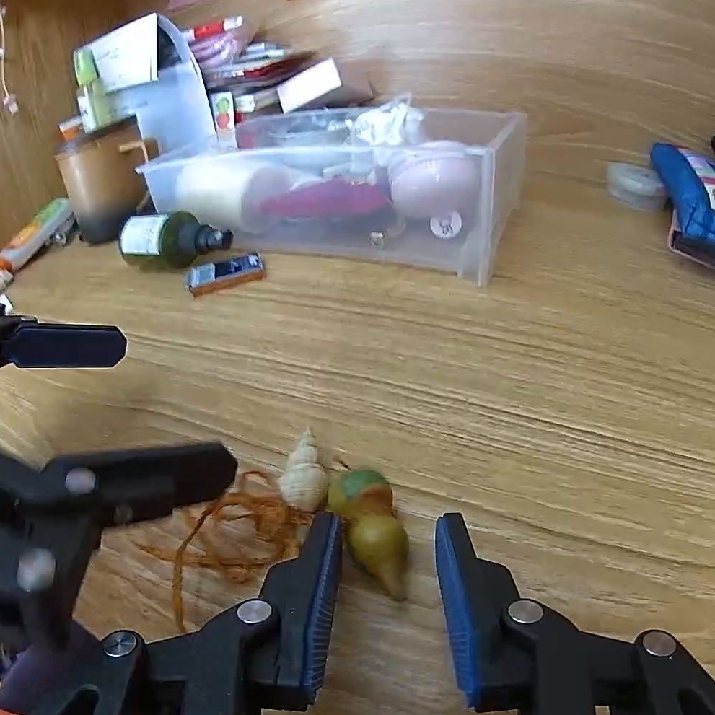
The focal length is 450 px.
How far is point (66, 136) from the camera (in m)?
0.362
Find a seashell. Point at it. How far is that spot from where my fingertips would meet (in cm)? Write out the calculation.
Where the fingertips would meet: at (387, 541), depth ≈ 12.9 cm
Seashell: at (304, 484), depth ≈ 13.3 cm
Forward = object depth - fingertip depth = 13.3 - 12.9 = 0.4 cm
Right of the fingertips ≈ -2.5 cm
Down from the fingertips ≈ -1.7 cm
Total distance = sqrt(forward^2 + right^2 + down^2) = sqrt(0.4^2 + (-2.5)^2 + (-1.7)^2) = 3.0 cm
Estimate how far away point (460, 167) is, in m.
0.191
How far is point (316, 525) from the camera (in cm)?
10.9
